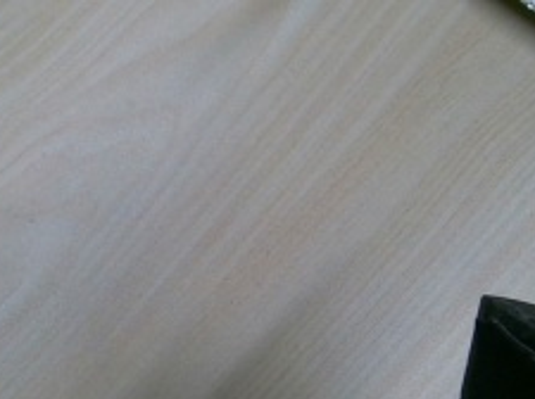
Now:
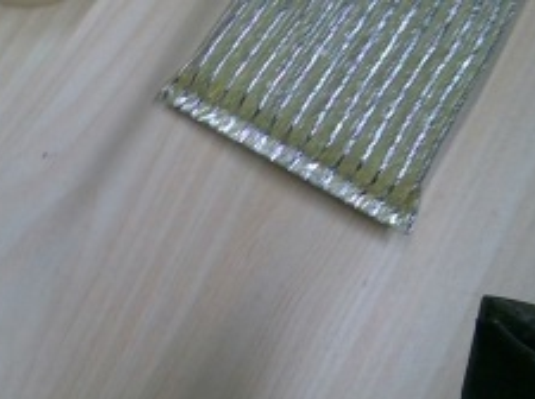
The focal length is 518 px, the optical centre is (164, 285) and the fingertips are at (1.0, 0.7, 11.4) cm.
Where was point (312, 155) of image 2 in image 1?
out of view
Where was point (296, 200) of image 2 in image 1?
[511, 33]
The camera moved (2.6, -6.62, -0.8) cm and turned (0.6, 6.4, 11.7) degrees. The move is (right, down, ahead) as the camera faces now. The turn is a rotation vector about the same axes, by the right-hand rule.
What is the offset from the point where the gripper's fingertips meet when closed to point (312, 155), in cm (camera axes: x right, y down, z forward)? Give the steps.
Match in image 1: out of view, so can't triangulate
Depth ≈ 18.2 cm
Right of the camera = (x - centre x) * depth / focal length = (312 - 164) * 18.2 / 518 = 5.2 cm
Down from the camera = (y - centre y) * depth / focal length = (155 - 285) * 18.2 / 518 = -4.6 cm
From the fingertips = (right, down, depth) - fingertips = (5.2, -4.6, 18.2) - (1.0, 0.7, 11.4) = (4.2, -5.3, 6.8) cm
Would closing now pinch that exact spot? no
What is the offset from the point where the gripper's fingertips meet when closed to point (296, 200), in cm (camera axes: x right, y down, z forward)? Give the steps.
Match in image 1: (511, 33)
Lens distortion: small
With the camera's turn undone = (511, 33) rotated by (-0.6, -6.4, -11.7) degrees = (379, -1)
Parallax in y = -1 - 200 = -201 px
Pixels from centre = -1 - 285 = -286 px
Depth = (focal length * move down - pixels from centre * move ahead) / parallax = (518 * (-6.62) - (-286) * (-0.8)) / (-201) = (-3429.16 - 228.8) / (-201) = -3657.96 / (-201) = 18.2 cm
Right of the camera = (x - centre x) * depth / focal length = (296 - 164) * 18.2 / 518 = 4.6 cm
Down from the camera = (y - centre y) * depth / focal length = (200 - 285) * 18.2 / 518 = -3.0 cm
From the fingertips = (right, down, depth) - fingertips = (4.6, -3.0, 18.2) - (1.0, 0.7, 11.4) = (3.6, -3.7, 6.8) cm
Would closing now pinch that exact spot? no
